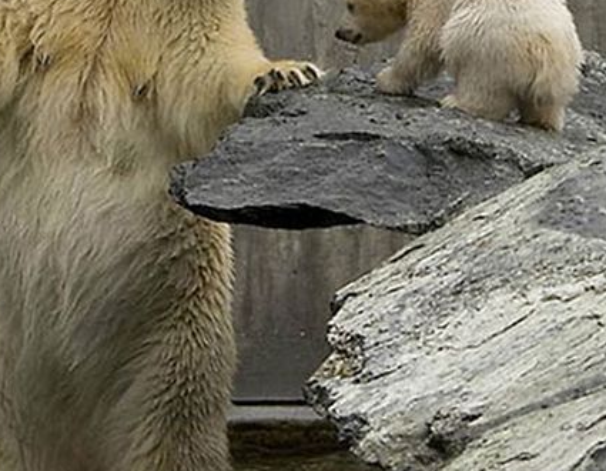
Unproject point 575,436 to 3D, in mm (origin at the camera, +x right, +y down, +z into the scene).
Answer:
(331, 244, 5824)

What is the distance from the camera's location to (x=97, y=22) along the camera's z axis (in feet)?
32.5

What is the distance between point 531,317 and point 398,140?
227 cm

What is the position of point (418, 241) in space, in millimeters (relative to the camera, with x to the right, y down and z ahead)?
(198, 11, 8181)

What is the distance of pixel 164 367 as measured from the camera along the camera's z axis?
978 cm

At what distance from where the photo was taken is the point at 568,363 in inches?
251

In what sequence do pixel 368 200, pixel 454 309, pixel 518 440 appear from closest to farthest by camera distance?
pixel 518 440, pixel 454 309, pixel 368 200

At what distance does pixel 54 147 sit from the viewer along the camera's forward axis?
9.85 metres

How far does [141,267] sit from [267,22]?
241 inches

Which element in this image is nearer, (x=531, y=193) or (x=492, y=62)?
(x=531, y=193)

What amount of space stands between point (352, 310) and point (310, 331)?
8.34 m

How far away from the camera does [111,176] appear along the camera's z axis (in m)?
9.79

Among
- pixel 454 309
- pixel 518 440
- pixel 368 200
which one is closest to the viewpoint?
pixel 518 440

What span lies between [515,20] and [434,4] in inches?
24.2

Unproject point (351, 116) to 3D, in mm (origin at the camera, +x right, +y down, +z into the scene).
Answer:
(97, -237, 9522)

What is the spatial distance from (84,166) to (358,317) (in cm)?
242

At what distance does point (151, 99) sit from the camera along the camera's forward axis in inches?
387

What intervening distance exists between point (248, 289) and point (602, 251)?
28.6 feet

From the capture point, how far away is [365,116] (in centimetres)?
957

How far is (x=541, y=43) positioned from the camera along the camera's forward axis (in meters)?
9.77

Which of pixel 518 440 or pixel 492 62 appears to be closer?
pixel 518 440

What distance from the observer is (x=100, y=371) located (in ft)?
32.5

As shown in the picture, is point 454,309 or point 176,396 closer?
point 454,309
